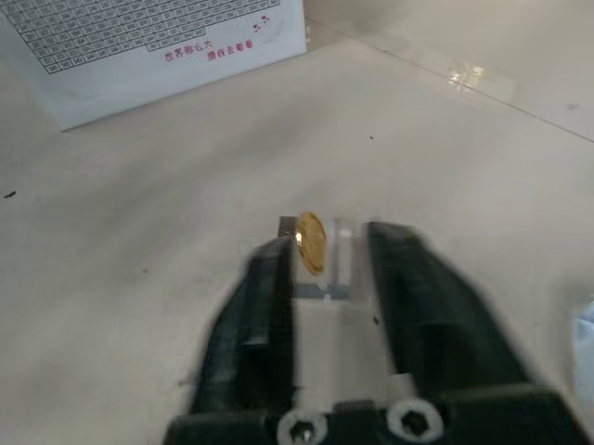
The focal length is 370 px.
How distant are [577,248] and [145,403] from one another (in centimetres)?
16.8

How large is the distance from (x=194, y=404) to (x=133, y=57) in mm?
191

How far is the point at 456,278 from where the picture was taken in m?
0.073

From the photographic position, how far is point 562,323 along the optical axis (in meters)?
0.126

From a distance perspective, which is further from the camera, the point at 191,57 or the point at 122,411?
the point at 191,57

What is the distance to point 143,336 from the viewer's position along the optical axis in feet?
0.419

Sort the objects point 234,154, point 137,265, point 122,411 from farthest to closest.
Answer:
point 234,154 → point 137,265 → point 122,411

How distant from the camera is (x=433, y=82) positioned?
0.210 metres

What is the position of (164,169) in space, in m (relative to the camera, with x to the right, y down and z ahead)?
(-0.062, -0.025, 0.176)

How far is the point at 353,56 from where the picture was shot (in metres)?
0.229

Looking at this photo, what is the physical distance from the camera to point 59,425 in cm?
11.1

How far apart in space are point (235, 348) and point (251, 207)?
0.098m

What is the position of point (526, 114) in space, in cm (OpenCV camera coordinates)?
(12.3, -5.7, 19.2)

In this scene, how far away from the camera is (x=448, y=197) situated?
0.159 m

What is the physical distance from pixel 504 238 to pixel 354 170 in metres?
0.069

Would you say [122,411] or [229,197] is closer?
[122,411]

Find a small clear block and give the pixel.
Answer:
(342, 258)

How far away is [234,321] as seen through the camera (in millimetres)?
71
